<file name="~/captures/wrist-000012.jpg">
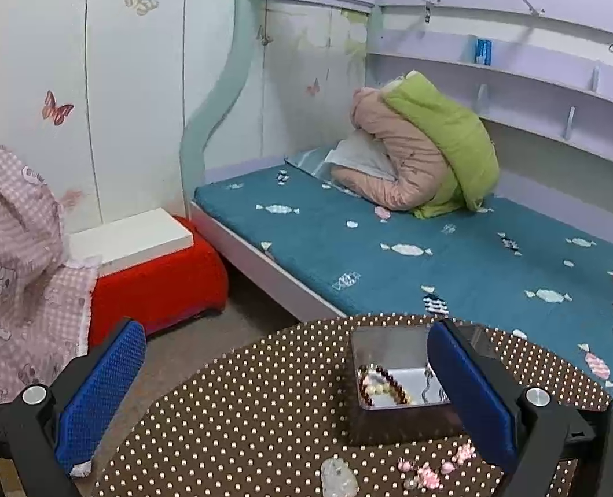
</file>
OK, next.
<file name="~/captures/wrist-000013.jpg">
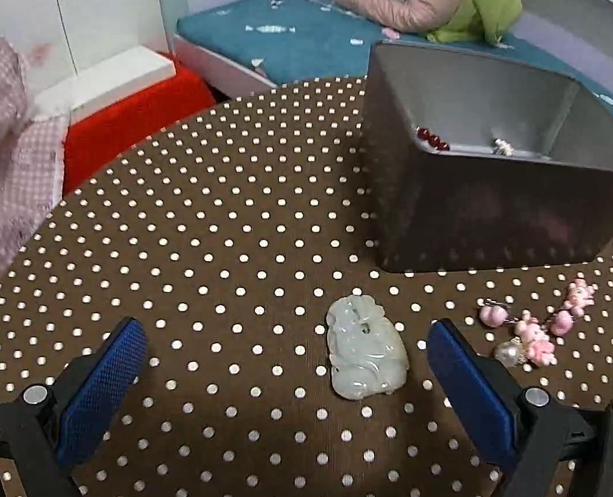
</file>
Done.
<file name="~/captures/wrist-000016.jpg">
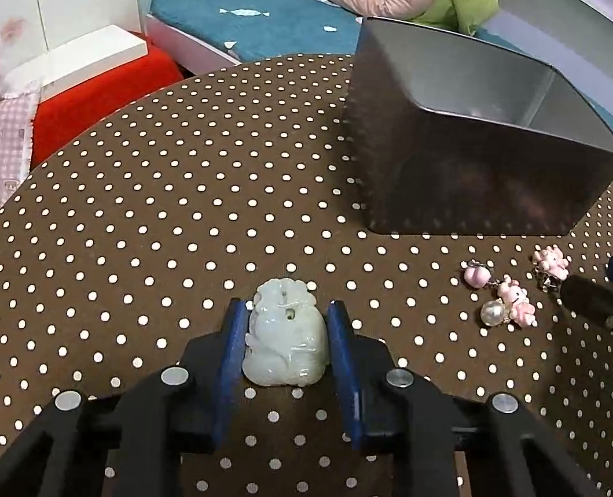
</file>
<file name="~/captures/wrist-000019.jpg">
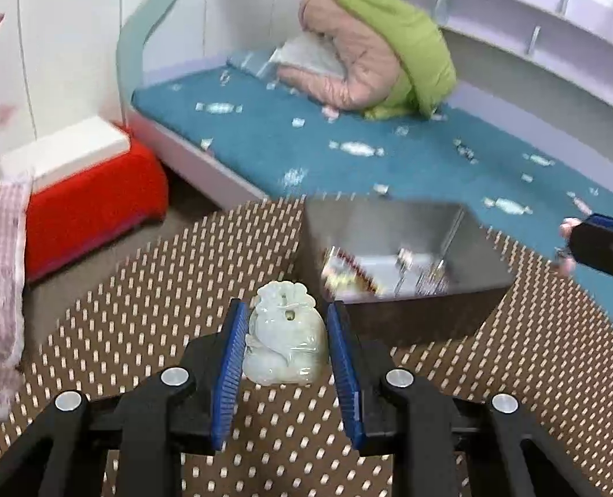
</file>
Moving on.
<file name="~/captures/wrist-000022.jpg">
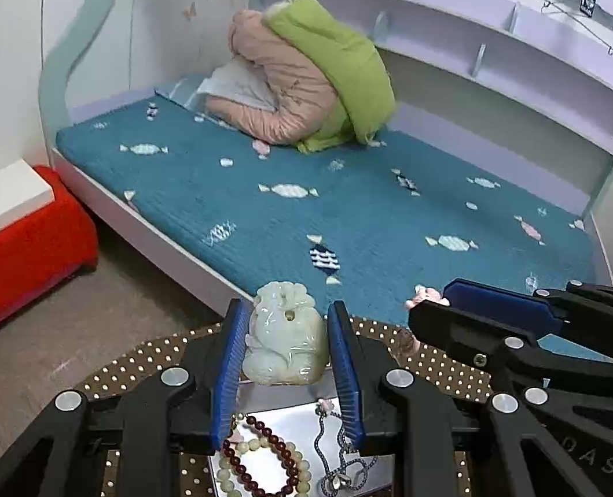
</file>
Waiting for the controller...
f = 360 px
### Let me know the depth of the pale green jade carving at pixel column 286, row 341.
12.1 cm.

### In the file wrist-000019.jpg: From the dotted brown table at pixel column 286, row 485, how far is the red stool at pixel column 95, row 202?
110.2 cm.

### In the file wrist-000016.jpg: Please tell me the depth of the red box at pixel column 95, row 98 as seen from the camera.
83.5 cm.

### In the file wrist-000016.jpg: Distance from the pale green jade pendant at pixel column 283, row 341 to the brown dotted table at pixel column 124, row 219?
9.3 cm.

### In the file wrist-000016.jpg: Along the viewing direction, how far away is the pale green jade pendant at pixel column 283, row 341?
11.7 cm.

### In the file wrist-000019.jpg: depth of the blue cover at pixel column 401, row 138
116.8 cm.

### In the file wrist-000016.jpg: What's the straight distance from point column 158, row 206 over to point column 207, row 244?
3.3 cm.

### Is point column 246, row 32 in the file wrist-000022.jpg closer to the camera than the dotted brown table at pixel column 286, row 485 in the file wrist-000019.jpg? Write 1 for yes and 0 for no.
0

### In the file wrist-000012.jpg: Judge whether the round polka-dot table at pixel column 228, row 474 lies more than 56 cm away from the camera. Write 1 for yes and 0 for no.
0

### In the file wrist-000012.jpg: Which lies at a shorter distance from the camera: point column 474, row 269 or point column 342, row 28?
Point column 474, row 269.

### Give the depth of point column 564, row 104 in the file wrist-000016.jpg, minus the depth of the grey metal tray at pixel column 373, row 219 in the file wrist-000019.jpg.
-11.1 cm.

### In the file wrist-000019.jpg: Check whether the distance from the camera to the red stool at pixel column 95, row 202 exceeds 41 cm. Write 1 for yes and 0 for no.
1

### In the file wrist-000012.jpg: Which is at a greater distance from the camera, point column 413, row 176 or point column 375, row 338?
Point column 413, row 176.

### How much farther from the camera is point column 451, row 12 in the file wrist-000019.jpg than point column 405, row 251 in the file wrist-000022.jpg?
33.4 cm.

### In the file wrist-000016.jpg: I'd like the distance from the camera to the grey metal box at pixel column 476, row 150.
12.2 cm.

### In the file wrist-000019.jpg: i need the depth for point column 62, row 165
88.1 cm.

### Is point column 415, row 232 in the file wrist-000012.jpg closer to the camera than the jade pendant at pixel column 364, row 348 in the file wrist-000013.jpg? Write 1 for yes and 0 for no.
0

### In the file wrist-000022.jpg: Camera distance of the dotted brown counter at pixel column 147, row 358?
27.8 cm.

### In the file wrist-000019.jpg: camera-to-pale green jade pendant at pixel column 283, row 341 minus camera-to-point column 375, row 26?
-97.5 cm.

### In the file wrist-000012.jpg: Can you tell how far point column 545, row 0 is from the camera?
101.5 cm.

